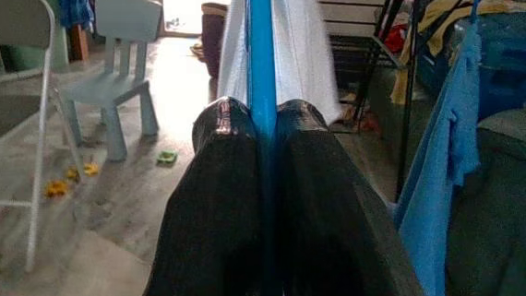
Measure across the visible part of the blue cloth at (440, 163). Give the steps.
Real size ≈ 11.6 cm
Edge pixels: (414, 157), (471, 171)
Apparent size = √((471 - 414)² + (171 - 157)²) = 59 px
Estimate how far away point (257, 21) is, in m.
0.105
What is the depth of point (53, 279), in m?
1.035
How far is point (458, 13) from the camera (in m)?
1.085
